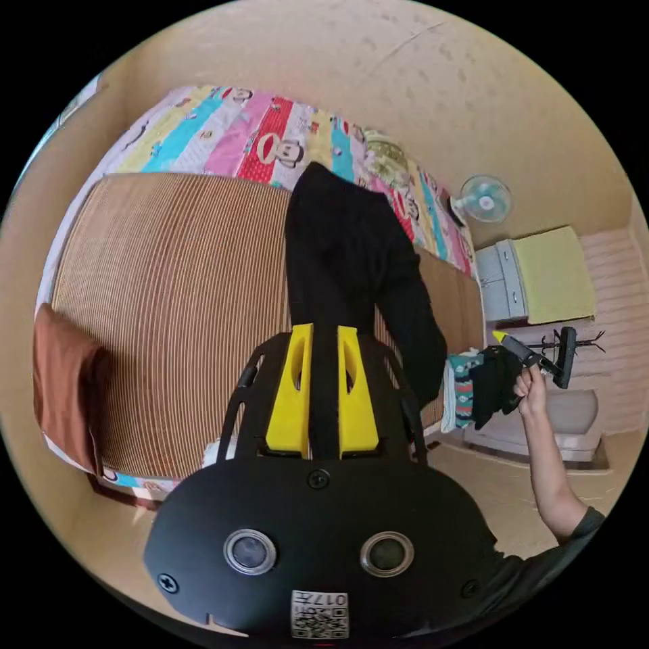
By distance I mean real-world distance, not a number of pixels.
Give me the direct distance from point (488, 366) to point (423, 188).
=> about 41.4 inches
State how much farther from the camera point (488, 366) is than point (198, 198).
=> about 13.3 inches
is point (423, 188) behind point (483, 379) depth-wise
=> yes
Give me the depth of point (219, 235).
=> about 14.4 inches
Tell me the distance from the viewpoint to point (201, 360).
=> about 13.3 inches
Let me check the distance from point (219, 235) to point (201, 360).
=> about 11.1 inches
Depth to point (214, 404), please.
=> about 13.7 inches
